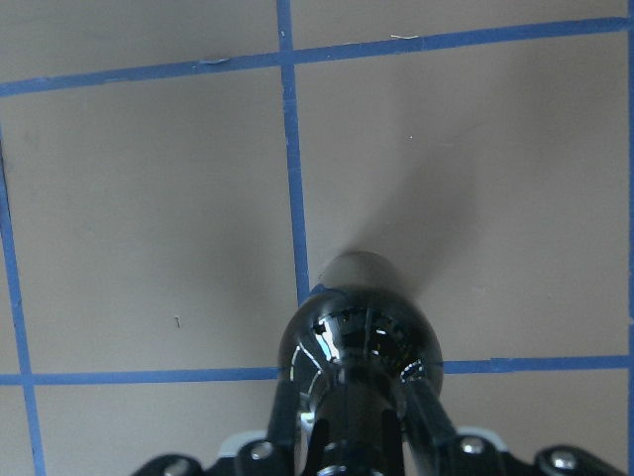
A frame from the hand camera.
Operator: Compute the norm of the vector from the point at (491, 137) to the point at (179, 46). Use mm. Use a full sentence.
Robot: distance from the point at (491, 137) to the point at (179, 46) is roughly 240 millimeters
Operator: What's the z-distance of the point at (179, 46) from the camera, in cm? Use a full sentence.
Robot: The point at (179, 46) appears at a camera distance of 34.3 centimeters.
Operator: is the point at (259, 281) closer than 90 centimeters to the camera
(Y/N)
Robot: Y
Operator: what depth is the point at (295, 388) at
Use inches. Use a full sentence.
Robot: The point at (295, 388) lies at roughly 5.9 inches from the camera.
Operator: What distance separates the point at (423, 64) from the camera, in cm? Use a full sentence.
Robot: The point at (423, 64) sits 32.7 centimeters from the camera.
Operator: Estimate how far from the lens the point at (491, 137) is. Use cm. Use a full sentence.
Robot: The camera sees the point at (491, 137) at a depth of 32.7 centimeters.
